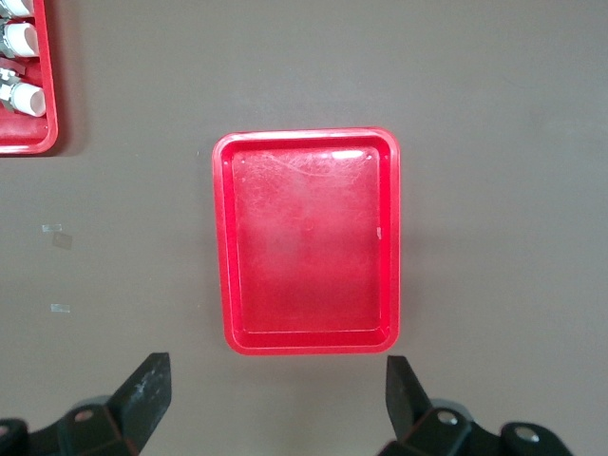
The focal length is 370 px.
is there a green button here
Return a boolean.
false
